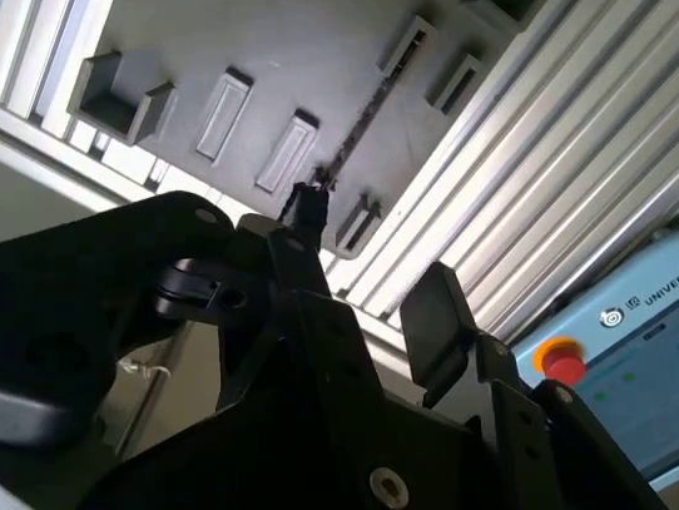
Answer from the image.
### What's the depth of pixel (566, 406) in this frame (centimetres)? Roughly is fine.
Approx. 11 centimetres

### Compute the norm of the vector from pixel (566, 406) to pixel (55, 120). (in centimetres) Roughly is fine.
Approx. 34 centimetres

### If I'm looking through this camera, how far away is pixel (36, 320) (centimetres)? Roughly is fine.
Approx. 7 centimetres

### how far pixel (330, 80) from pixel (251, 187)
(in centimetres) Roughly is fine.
Approx. 9 centimetres

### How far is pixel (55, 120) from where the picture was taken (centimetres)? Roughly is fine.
Approx. 33 centimetres

